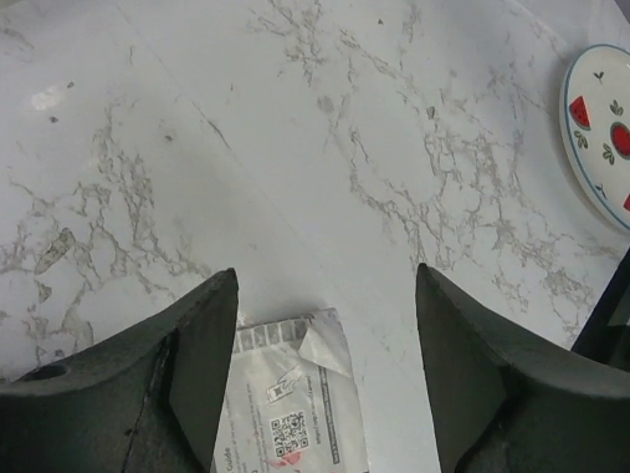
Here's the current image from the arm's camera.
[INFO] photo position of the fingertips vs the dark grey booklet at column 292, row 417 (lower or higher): higher
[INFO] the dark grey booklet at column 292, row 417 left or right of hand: left
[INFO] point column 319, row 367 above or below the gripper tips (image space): below
